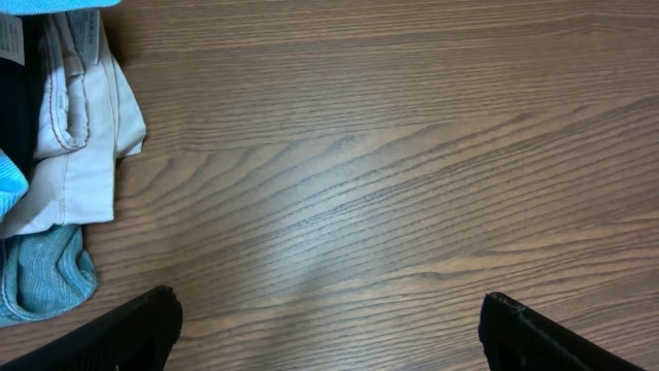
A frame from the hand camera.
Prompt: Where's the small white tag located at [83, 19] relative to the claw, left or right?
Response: Left

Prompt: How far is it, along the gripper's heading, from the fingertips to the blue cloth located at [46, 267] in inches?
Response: 3.4 in

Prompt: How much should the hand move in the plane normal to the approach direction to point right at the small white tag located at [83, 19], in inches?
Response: 6.6 in left, 3.0 in up

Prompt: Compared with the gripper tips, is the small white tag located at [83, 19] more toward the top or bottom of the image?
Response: Top

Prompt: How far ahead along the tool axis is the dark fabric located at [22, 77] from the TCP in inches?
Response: 4.7 in

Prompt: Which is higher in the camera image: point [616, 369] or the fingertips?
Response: The fingertips

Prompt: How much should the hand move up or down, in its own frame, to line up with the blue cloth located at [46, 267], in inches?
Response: 2.3 in down

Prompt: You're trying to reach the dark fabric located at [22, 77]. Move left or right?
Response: Left

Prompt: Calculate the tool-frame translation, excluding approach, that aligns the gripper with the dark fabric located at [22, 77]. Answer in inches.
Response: 6.7 in left, 1.8 in up

